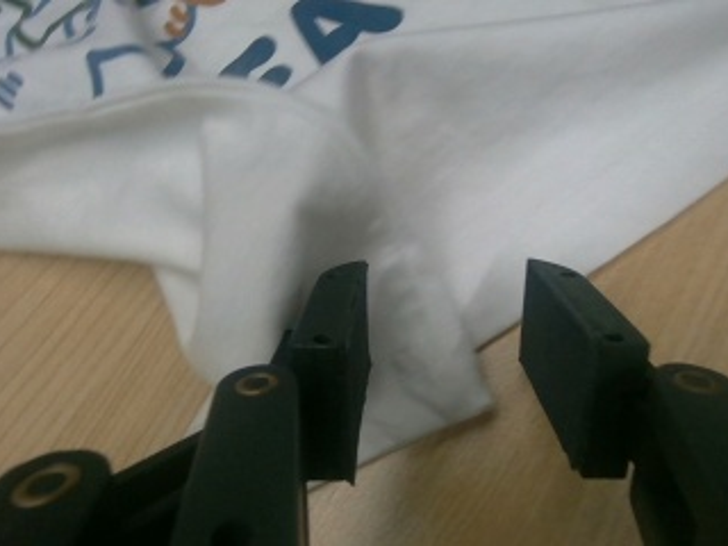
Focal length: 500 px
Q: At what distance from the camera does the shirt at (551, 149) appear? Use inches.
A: 5.2 in.
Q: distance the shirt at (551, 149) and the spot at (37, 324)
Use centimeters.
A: 15.7 cm.
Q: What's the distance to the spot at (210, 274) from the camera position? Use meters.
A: 0.101 m.
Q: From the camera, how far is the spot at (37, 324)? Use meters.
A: 0.152 m.
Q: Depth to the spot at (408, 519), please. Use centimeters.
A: 11.0 cm.
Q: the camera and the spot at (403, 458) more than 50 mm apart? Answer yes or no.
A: Yes.
